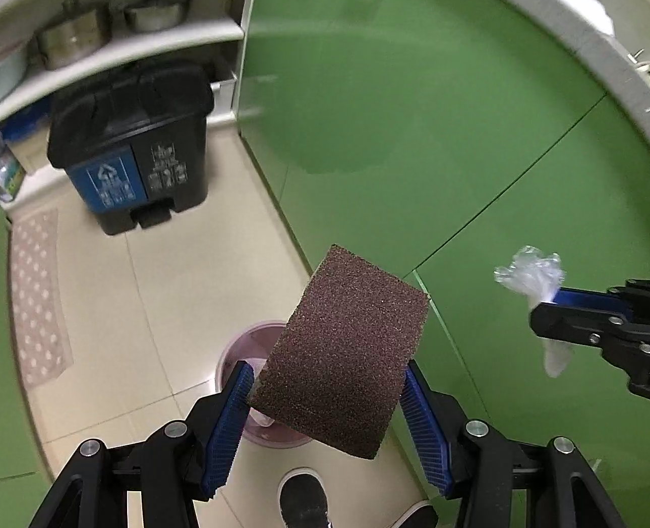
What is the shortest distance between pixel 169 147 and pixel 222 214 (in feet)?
1.012

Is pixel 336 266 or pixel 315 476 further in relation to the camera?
pixel 315 476

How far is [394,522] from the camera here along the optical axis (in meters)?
0.617

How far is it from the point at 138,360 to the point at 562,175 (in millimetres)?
882

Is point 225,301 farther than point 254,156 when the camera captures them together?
No

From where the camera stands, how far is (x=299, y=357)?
97 mm

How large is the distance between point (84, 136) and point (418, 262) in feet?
2.330

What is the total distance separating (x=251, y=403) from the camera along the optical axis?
0.291 feet

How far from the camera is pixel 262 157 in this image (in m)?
0.880

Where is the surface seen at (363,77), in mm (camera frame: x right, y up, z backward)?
(55, 275, -392)

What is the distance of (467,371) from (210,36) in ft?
3.246

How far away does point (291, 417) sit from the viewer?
0.286 feet

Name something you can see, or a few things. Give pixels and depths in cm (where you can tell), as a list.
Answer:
- brown scouring sponge [348,348]: 10.3 cm
- dotted mat [37,298]
- small pink bin [247,348]

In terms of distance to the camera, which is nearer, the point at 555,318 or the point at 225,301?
the point at 555,318

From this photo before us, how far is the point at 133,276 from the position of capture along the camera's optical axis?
0.746 m

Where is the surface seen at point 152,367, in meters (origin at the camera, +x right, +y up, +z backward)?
(-0.439, -0.253, -0.661)

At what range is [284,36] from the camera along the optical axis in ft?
1.729

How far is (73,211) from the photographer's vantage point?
0.766m
